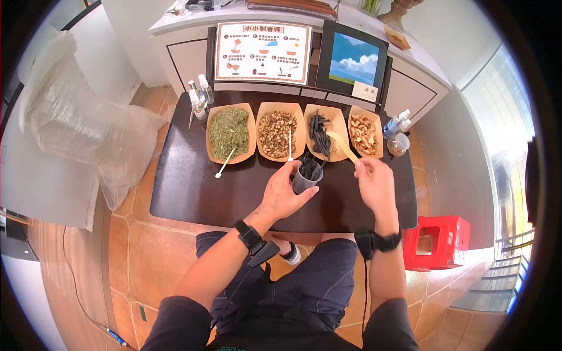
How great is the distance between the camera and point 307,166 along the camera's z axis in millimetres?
359

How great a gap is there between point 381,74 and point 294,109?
0.361m

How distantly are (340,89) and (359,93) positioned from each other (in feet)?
0.235

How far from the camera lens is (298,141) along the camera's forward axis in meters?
0.434

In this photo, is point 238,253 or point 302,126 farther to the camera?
point 302,126

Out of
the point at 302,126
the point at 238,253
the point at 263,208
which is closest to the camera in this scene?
the point at 238,253

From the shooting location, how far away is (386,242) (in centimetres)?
26.2

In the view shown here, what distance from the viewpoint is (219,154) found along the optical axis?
410 mm

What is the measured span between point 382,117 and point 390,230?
46.1 cm

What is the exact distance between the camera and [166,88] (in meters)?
1.165

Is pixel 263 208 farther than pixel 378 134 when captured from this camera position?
No

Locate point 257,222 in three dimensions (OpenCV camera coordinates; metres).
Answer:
(-0.018, 0.079, 0.346)

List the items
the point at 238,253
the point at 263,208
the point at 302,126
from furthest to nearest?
the point at 302,126, the point at 263,208, the point at 238,253

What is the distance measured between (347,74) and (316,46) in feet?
0.440

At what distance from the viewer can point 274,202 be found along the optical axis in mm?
354

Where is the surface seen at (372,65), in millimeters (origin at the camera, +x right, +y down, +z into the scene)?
(355, -390, 426)

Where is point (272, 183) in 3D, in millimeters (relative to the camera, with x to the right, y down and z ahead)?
(13, 2, 365)

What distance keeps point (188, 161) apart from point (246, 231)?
236 millimetres

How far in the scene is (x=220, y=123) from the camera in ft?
1.373

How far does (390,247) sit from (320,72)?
51.7 centimetres

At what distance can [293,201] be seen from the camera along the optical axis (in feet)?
1.154

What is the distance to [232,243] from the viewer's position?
324 millimetres

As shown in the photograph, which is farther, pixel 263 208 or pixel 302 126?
pixel 302 126
